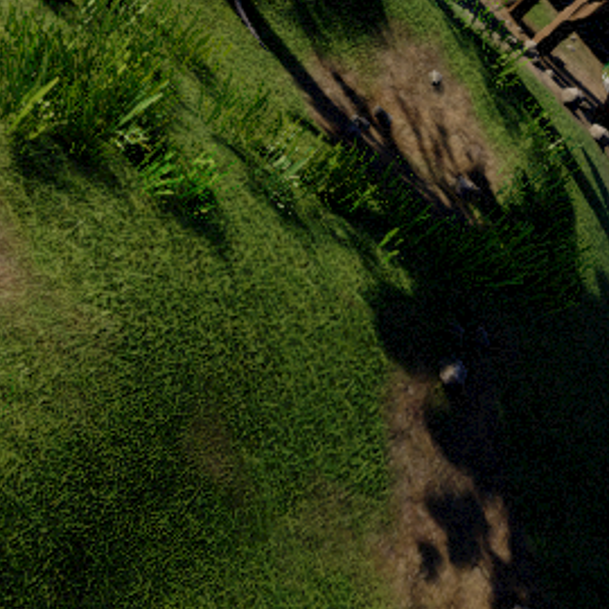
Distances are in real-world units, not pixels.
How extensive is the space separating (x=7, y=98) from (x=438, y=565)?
210 inches

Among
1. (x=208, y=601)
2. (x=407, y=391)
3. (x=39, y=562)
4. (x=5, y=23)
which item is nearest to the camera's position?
(x=39, y=562)

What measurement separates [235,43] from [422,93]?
2891 millimetres

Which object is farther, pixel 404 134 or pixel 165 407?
pixel 404 134

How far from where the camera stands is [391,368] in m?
6.88

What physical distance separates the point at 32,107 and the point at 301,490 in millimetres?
3450

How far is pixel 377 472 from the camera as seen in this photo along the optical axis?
6422 mm

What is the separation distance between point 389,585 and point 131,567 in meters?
2.64

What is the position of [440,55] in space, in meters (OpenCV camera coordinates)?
(1.69, -3.25, 10.54)

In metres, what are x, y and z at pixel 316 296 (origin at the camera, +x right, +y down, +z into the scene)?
(0.06, -0.04, 6.40)

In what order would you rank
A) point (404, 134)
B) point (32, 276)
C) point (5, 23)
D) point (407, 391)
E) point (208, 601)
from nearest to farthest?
point (32, 276) → point (208, 601) → point (5, 23) → point (407, 391) → point (404, 134)

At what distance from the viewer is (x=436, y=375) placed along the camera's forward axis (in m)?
7.32

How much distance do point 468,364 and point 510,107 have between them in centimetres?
470

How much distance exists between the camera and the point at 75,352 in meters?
4.36

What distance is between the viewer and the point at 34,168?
4.77 metres

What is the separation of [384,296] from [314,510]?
2.26 metres

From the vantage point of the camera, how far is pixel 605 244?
36.6 feet

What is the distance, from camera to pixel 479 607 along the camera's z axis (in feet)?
22.4

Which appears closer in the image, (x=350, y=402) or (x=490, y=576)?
(x=350, y=402)

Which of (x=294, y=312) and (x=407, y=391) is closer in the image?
(x=294, y=312)

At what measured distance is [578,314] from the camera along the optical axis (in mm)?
9799

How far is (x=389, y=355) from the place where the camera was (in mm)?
6889

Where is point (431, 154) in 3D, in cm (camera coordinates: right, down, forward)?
(149, -182, 975)
